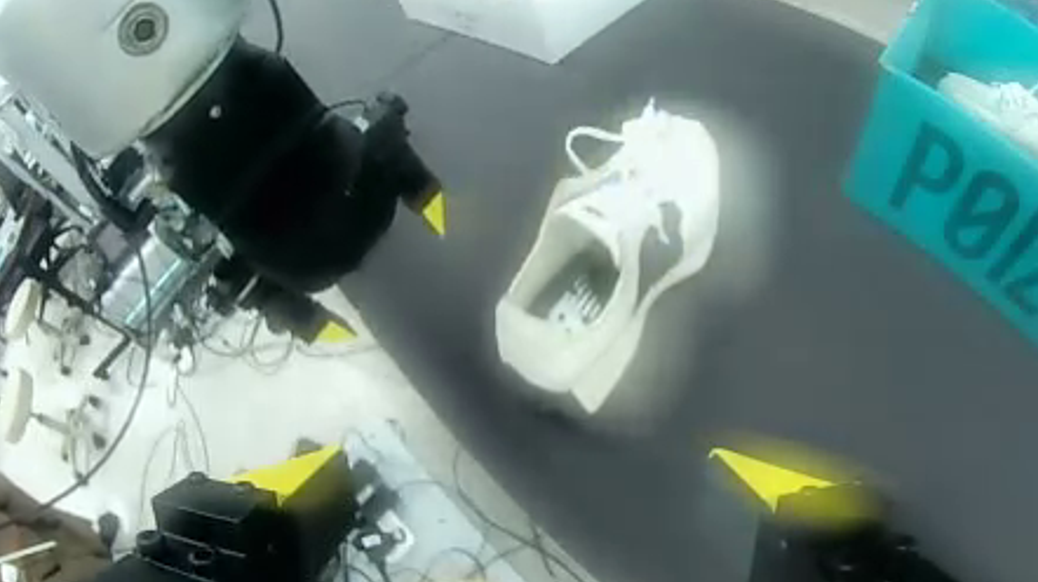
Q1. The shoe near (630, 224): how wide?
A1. 0.117 m

